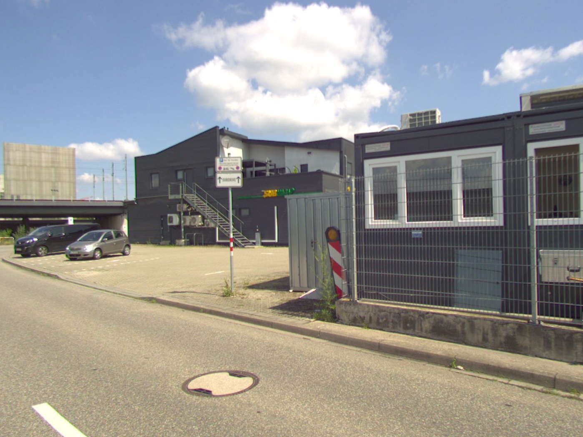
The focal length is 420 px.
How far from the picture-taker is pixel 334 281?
906 centimetres

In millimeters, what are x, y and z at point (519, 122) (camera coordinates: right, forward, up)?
(3009, 5402, 1232)

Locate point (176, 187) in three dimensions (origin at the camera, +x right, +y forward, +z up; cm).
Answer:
(-912, 3346, 240)

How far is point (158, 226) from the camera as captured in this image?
114ft

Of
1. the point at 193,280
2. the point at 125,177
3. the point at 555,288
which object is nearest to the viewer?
the point at 555,288

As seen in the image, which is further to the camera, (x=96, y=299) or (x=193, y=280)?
(x=193, y=280)

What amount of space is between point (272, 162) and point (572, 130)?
29.1 metres

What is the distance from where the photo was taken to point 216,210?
102 ft

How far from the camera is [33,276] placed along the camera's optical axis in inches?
701

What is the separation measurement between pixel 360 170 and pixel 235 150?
27.5 meters

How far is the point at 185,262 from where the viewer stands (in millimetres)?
21382

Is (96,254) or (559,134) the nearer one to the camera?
(559,134)

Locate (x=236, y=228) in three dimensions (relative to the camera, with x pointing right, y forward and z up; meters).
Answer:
(-3.96, 30.36, -0.68)

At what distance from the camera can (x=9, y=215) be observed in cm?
7024

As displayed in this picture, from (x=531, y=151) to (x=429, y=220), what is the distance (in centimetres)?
159

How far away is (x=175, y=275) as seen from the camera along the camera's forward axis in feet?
50.1

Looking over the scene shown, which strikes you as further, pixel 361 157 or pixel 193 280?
pixel 193 280

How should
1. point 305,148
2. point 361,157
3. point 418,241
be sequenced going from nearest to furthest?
point 418,241, point 361,157, point 305,148

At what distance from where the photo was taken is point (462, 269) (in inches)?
222

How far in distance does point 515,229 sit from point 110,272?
15.5 m

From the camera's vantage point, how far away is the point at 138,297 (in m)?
10.7

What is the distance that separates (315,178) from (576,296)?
73.3ft

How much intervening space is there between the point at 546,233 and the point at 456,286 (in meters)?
1.32
